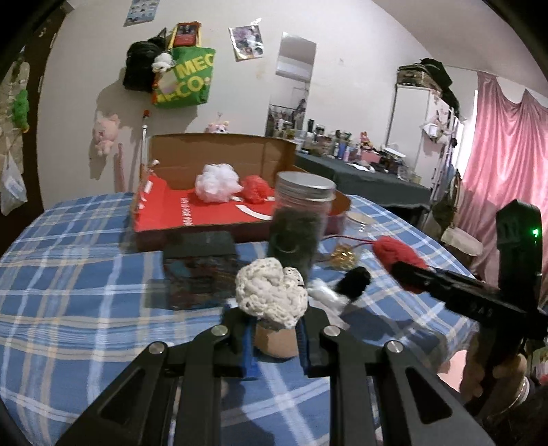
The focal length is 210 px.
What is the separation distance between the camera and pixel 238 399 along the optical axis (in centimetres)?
12.1

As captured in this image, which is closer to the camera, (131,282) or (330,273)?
(131,282)

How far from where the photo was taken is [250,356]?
7.4 cm

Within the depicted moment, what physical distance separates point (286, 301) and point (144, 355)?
0.207ft

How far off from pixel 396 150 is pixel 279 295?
2143mm

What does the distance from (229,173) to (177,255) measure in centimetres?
28.8

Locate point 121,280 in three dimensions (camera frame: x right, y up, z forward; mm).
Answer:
(-178, -49, 193)

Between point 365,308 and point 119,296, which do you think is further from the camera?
point 365,308

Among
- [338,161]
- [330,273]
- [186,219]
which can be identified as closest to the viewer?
[330,273]

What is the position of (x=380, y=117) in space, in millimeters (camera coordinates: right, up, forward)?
(1045, 1182, 1629)

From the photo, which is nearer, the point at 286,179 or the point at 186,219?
the point at 286,179

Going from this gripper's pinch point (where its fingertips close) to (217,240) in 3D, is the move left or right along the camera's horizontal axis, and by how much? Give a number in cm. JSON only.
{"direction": "left", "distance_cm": 5.2}

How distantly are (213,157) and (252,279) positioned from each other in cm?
44.5

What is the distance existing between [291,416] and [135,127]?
1454 mm

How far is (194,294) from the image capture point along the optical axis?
18.2 cm

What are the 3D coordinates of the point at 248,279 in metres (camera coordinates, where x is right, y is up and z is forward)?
(-0.012, -0.018, 0.092)

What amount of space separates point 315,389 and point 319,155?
139.3 centimetres

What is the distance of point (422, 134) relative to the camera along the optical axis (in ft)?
4.524

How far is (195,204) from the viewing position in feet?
1.314

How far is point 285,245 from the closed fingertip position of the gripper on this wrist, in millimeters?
81

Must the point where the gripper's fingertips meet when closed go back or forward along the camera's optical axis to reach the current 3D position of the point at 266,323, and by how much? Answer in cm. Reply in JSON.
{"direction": "back", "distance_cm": 4.4}

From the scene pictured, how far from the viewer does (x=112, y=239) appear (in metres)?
0.255

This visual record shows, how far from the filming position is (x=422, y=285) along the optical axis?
142 millimetres

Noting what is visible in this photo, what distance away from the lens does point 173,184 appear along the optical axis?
1.469 ft

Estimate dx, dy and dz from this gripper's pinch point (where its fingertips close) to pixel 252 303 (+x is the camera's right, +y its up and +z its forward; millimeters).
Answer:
(-9, 8, -47)

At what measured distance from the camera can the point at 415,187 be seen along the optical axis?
127.8cm

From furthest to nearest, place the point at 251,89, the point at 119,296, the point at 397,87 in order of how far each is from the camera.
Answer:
the point at 397,87 > the point at 251,89 > the point at 119,296
